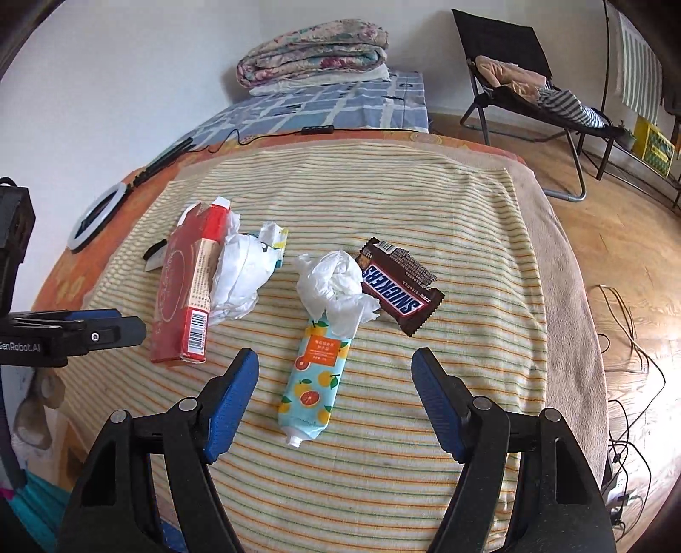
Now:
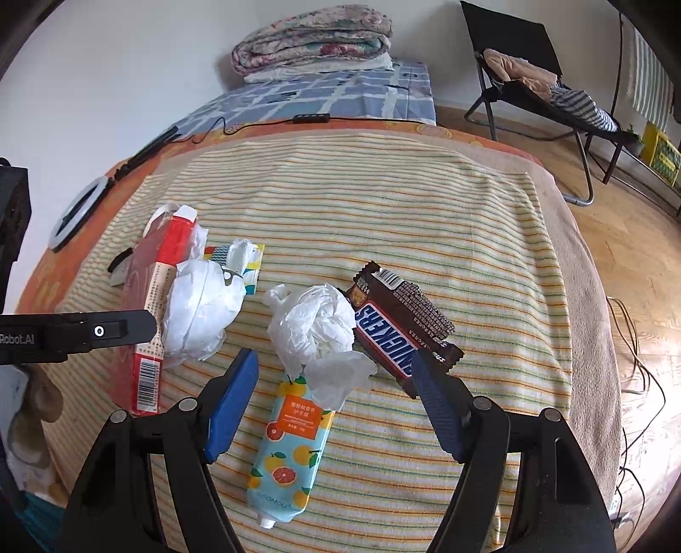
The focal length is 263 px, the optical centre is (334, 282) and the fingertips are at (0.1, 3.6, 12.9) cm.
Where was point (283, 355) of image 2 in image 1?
[309, 302]
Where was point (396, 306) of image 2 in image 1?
[392, 265]
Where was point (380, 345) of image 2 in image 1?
[382, 294]
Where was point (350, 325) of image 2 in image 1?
[359, 279]
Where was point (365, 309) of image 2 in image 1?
[370, 269]
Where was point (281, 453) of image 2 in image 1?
[308, 379]
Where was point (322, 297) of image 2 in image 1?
[338, 258]
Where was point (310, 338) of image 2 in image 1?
[330, 288]
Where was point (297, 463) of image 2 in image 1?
[321, 385]
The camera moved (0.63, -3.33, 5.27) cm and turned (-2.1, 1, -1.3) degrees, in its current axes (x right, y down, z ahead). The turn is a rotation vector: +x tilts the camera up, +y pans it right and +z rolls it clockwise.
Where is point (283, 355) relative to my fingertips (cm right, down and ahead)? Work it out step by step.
In image 1: (309, 302)
Lens distortion: small
Corrected for the turn = (309, 302) rotated by (2.1, -1, 1.3) degrees = (304, 292)
Disparity in y = 292 - 355 = -63 px
Pixels from centre = 292 - 282 = 10 px
Depth = (focal length * move down - pixels from centre * move ahead) / disparity = (263 * (-3.33) - 10 * 5.27) / (-63) = (-875.79 - 52.7) / (-63) = -928.49 / (-63) = 14.7 cm
Right of the camera ~ -3.0 cm
Down from the camera ~ 4.2 cm
From the fingertips = (right, down, depth) - fingertips = (-3.0, 4.2, 14.7) - (0.1, 3.6, 12.9) = (-3.1, 0.6, 1.8) cm
Between the fingers? no
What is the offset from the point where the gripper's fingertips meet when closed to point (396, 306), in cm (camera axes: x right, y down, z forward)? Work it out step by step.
In image 1: (392, 265)
Lens distortion: small
Corrected for the turn = (392, 265) rotated by (2.1, -1, 1.3) degrees = (388, 257)
Disparity in y = 257 - 306 = -49 px
Pixels from centre = 257 - 282 = -25 px
Depth = (focal length * move down - pixels from centre * move ahead) / disparity = (263 * (-3.33) - (-25) * 5.27) / (-49) = (-875.79 - (-131.75)) / (-49) = -744.04 / (-49) = 15.2 cm
Right of the camera = (x - centre x) * depth / focal length = (396 - 334) * 15.2 / 263 = 3.6 cm
Down from the camera = (y - centre y) * depth / focal length = (306 - 282) * 15.2 / 263 = 1.4 cm
From the fingertips = (right, down, depth) - fingertips = (3.6, 1.4, 15.2) - (0.1, 3.6, 12.9) = (3.5, -2.2, 2.3) cm
Between the fingers? no
